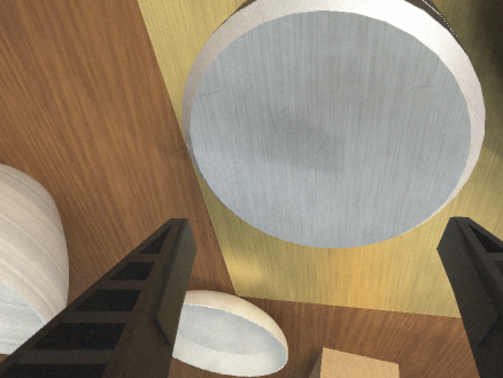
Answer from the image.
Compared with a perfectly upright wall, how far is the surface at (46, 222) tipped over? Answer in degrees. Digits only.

36

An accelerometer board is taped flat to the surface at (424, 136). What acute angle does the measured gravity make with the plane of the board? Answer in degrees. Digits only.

90

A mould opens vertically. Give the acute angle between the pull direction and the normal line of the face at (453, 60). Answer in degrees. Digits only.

45

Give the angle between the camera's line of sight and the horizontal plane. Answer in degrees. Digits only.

47

